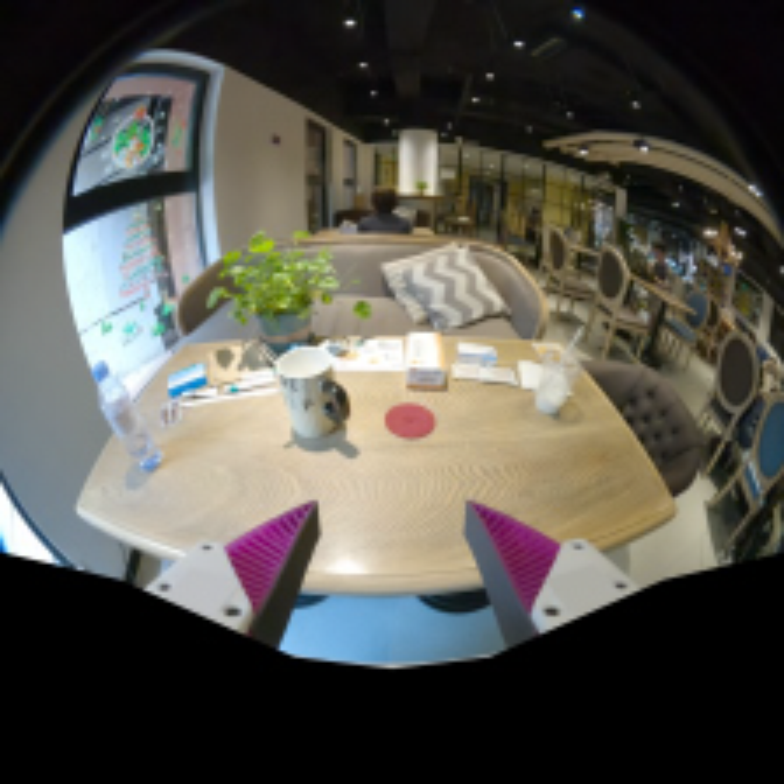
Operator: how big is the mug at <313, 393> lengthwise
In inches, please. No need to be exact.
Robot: 6in.
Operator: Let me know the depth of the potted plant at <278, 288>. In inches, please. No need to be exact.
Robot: About 24in.
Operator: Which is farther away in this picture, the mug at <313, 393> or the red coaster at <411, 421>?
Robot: The red coaster.
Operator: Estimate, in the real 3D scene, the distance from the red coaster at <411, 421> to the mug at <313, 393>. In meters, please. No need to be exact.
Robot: Around 0.19m.
